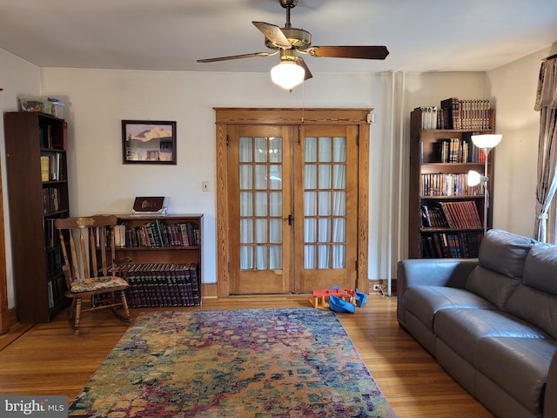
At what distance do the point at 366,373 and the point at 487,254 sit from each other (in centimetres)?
145

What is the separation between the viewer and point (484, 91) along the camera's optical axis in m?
4.69

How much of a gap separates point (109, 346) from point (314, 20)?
3063mm

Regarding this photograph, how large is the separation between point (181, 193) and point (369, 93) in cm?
242

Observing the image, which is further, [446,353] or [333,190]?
[333,190]

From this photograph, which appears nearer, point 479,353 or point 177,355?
point 479,353

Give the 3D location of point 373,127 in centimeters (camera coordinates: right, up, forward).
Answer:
(110, 94, 473)

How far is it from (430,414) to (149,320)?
267 centimetres

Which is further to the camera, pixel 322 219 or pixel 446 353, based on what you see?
pixel 322 219

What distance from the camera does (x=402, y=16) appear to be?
2.98 meters

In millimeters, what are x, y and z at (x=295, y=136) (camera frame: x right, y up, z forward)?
(193, 826, 4672)

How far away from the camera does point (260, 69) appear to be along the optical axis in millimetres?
4426

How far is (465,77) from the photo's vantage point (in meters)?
4.70

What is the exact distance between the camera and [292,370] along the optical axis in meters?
2.97

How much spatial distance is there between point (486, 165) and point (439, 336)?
6.57 ft

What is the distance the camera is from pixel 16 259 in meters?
3.90

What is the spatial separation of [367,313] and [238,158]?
219 cm

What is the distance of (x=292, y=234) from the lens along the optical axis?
478cm

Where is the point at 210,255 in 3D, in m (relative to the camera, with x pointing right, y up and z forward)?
(-0.79, -0.54, 4.73)

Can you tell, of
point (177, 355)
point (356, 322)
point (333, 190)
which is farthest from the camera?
point (333, 190)

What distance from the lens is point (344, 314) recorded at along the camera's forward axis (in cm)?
418

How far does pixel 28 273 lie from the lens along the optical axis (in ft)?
12.8

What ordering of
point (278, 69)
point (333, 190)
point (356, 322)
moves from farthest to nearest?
1. point (333, 190)
2. point (356, 322)
3. point (278, 69)
